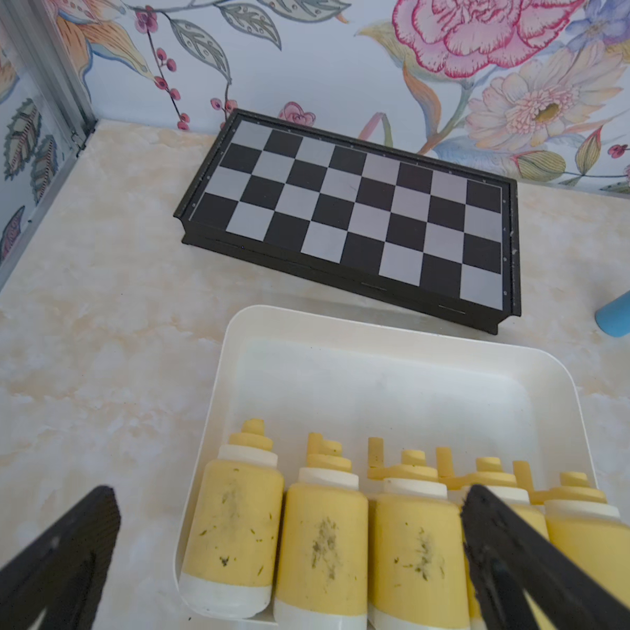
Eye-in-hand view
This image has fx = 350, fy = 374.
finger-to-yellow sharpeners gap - 3.8 inches
